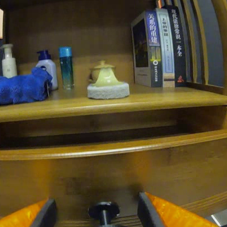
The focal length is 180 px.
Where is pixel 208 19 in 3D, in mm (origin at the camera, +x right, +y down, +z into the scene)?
(586, -660, 842)

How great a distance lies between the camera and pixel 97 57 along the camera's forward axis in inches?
23.49

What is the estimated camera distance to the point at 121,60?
614mm

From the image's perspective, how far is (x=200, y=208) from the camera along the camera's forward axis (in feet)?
0.516

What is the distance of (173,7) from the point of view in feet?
1.361

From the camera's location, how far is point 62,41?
1.834 ft

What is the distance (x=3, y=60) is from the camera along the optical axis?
459 millimetres

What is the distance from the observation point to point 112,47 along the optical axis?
595mm

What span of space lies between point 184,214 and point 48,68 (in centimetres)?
52.6

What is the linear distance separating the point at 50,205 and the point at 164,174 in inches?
3.86

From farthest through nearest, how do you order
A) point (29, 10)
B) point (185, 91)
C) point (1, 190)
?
point (29, 10) → point (185, 91) → point (1, 190)

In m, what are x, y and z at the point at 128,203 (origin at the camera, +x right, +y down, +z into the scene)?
(0.015, 0.090, 0.141)

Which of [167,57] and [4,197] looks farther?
[167,57]

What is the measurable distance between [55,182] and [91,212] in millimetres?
45

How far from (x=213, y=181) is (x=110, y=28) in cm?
60.6

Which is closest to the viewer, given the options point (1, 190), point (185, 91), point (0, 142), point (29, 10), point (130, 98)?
point (1, 190)

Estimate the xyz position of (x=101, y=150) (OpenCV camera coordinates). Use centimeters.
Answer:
(-0.8, 3.1, 12.8)

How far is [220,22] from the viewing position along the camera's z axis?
0.911ft

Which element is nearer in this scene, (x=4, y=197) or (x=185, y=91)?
(x=4, y=197)

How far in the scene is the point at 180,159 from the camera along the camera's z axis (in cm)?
13.8

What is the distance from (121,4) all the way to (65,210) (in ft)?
2.314

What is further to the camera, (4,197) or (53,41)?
(53,41)
